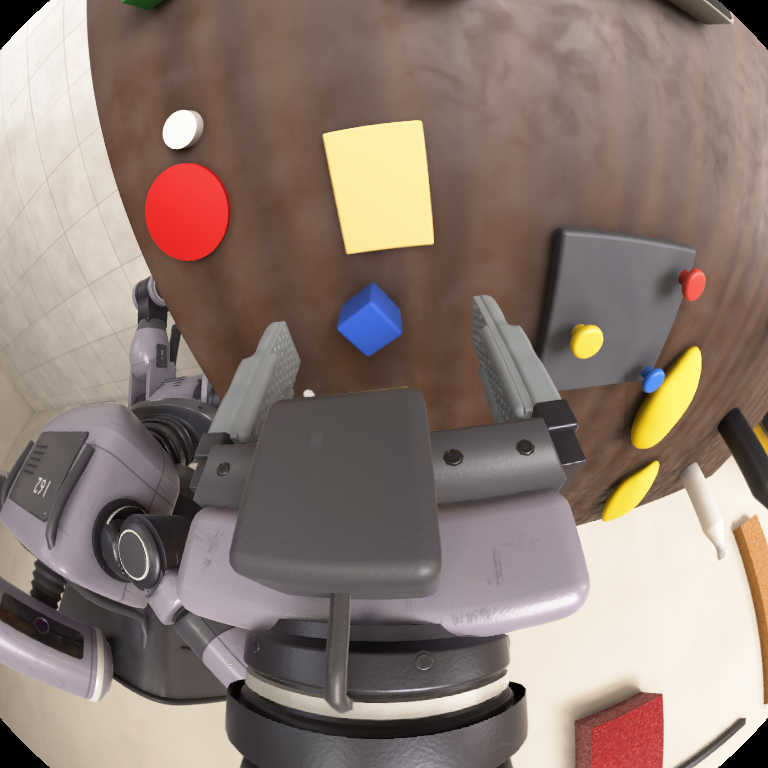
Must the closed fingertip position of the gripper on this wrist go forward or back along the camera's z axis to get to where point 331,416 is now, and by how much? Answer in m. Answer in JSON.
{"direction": "back", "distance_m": 0.102}

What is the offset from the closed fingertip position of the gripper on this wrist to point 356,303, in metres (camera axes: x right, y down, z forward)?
(-0.017, -0.027, 0.048)

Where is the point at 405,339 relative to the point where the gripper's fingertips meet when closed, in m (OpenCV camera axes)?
(0.020, -0.008, 0.092)

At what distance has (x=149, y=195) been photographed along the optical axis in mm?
147

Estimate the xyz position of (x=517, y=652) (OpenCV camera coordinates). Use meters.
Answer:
(0.349, 0.703, 0.530)

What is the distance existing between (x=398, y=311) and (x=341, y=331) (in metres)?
0.047

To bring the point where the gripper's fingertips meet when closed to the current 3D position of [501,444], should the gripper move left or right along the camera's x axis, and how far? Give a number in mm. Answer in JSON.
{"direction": "right", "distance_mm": 30}

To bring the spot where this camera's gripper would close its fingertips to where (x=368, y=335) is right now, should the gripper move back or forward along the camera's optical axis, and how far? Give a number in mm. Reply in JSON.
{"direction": "forward", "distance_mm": 49}

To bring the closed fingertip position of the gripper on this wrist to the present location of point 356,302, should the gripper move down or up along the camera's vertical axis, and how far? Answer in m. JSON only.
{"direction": "up", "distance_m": 0.028}

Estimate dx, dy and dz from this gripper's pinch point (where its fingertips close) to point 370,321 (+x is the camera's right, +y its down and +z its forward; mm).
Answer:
(-7, -13, 41)

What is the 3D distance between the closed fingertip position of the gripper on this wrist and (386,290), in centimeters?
7.4

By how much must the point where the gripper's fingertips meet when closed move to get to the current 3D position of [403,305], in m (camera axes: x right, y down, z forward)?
(0.017, -0.031, 0.070)

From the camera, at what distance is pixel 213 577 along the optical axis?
0.168 ft

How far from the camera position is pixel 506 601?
43 millimetres

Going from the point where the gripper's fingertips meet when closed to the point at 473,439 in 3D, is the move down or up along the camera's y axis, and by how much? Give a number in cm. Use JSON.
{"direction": "down", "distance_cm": 4.2}

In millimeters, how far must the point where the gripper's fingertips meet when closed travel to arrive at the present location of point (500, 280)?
115

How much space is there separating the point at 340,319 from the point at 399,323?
0.134ft

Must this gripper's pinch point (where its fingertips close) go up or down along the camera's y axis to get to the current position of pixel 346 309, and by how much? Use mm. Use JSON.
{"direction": "up", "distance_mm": 24}

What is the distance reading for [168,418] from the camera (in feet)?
1.751

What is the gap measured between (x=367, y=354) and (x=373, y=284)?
5.0cm
